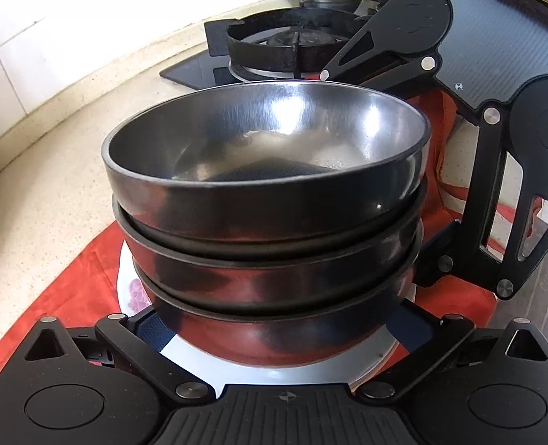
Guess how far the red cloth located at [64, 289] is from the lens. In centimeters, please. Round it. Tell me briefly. 21cm from the camera.
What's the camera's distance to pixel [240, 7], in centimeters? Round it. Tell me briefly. 44cm or so.
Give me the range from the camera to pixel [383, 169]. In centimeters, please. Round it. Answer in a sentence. That's 6cm.
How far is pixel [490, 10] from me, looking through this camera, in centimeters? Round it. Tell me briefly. About 9cm from the camera.
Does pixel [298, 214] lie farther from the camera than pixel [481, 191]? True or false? false
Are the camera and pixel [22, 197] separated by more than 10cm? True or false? true
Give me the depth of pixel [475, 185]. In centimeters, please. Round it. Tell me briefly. Estimated at 11cm.
